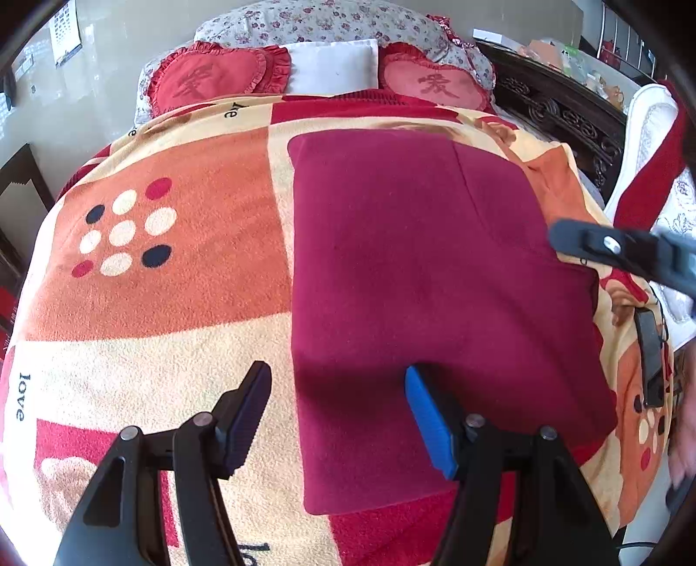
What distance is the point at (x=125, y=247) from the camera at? The camera is 8.1in from the point at (x=125, y=247).
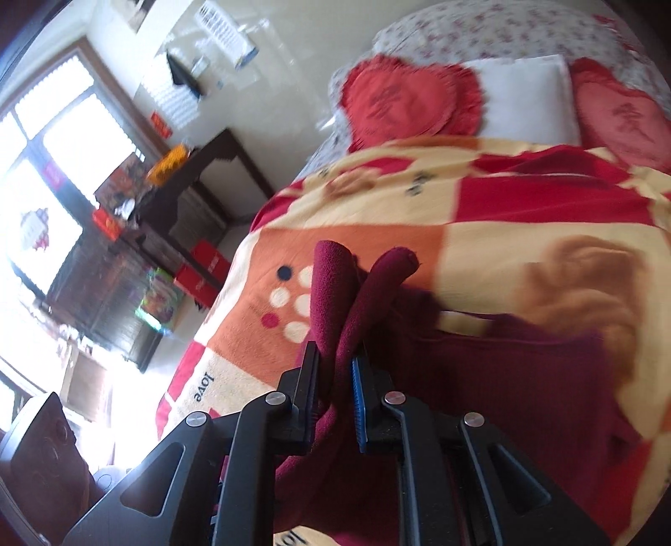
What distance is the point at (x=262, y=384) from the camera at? The camera is 12.4in from the point at (x=262, y=384).
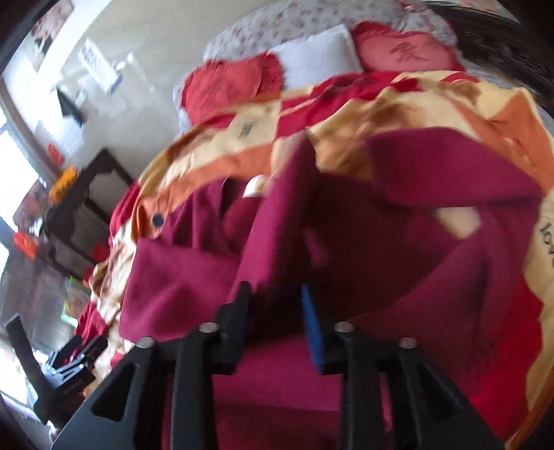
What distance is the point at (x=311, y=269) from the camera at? The camera is 6.0in from the point at (x=311, y=269).
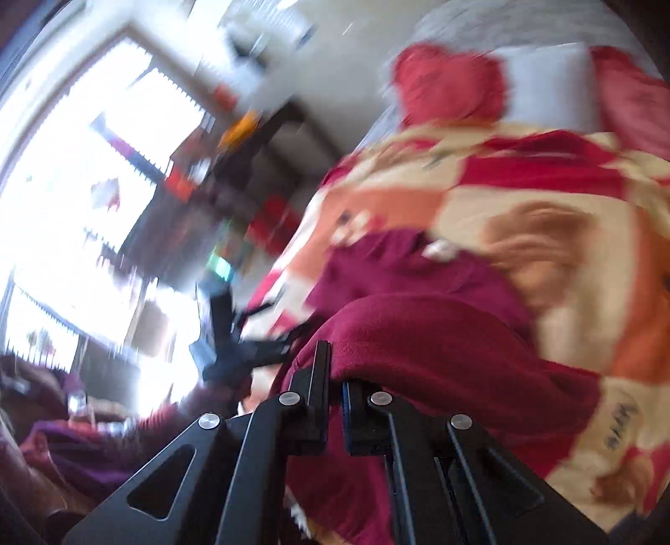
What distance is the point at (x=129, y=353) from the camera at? The camera is 70.4in from the point at (x=129, y=353).
